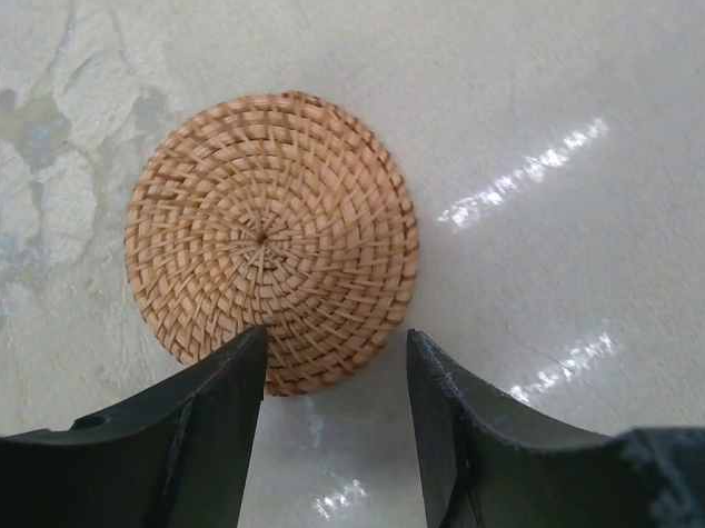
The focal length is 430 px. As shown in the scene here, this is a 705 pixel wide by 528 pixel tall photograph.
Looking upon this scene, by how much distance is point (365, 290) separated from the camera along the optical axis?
0.489 ft

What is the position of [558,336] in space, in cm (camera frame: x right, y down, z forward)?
(7.0, 2.5, 14.5)

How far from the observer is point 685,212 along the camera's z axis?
0.14 m

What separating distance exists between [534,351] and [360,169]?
86 mm

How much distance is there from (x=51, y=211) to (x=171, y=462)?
0.14 m

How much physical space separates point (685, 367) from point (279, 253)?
0.464ft

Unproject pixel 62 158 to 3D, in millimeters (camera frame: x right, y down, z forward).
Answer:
(-112, -41, 168)

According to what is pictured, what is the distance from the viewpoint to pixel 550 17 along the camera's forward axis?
0.467ft

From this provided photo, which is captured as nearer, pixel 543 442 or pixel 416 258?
pixel 543 442

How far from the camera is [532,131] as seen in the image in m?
0.14

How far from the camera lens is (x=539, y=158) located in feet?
0.47

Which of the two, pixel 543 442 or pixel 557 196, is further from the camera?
pixel 557 196

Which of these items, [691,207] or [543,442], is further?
[691,207]

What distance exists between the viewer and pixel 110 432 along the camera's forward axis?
63mm

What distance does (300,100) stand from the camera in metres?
0.15

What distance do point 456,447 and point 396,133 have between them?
10.8cm

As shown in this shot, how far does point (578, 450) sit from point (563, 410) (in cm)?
12.2

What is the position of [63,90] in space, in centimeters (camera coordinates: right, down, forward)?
(-11.1, -6.6, 16.7)

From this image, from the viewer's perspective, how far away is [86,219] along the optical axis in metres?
0.17

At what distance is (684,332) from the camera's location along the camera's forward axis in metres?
0.14
